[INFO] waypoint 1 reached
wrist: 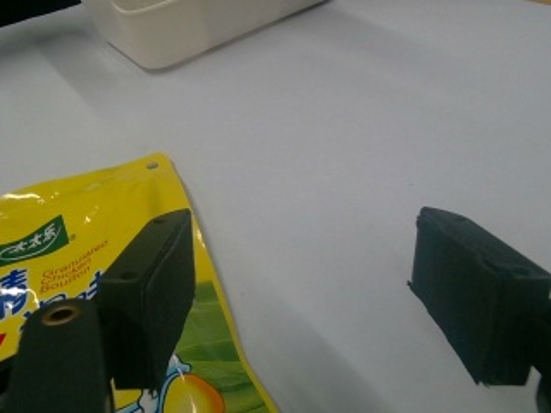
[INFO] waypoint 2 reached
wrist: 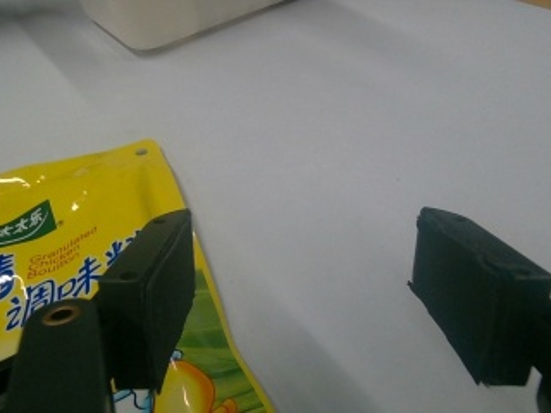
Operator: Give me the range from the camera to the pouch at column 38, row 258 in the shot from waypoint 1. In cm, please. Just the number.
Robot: 16.6
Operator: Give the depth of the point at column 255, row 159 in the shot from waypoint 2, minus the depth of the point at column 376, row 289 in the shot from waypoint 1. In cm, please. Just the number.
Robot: 5.9
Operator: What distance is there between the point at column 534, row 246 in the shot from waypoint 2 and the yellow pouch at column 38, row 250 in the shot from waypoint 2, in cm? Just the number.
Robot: 21.7
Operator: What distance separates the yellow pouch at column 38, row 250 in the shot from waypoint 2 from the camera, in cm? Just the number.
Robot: 16.1
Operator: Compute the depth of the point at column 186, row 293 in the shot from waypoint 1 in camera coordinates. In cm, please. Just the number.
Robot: 8.9
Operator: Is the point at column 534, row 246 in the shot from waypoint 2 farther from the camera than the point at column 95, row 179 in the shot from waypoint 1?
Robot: No.
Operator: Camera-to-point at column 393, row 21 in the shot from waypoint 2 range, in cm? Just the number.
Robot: 31.9
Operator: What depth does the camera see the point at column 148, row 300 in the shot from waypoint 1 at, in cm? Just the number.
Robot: 6.7
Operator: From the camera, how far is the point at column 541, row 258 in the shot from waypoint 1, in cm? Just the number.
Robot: 15.6
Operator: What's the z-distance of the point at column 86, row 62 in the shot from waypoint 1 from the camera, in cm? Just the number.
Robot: 33.9
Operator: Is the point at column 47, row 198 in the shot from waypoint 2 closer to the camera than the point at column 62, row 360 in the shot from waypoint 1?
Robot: No.
